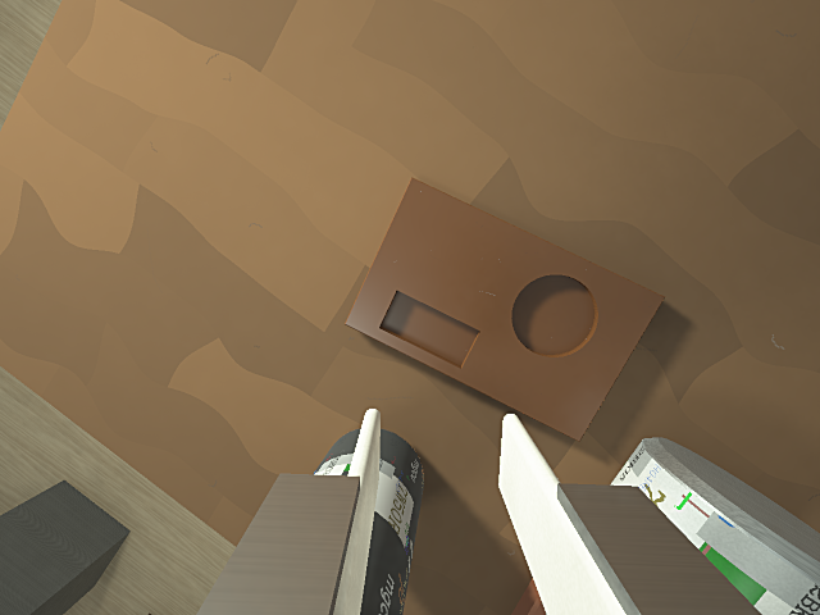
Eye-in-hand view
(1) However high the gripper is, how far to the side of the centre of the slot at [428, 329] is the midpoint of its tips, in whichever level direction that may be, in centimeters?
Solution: 2
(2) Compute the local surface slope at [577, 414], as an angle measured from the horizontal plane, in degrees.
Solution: 0
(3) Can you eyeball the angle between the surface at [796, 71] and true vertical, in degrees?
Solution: 90
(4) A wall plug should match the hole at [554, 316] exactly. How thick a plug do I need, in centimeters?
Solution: 4
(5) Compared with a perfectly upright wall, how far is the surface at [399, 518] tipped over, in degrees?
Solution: 0
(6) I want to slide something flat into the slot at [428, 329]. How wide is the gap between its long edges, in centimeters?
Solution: 2
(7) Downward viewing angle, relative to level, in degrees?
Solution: 80
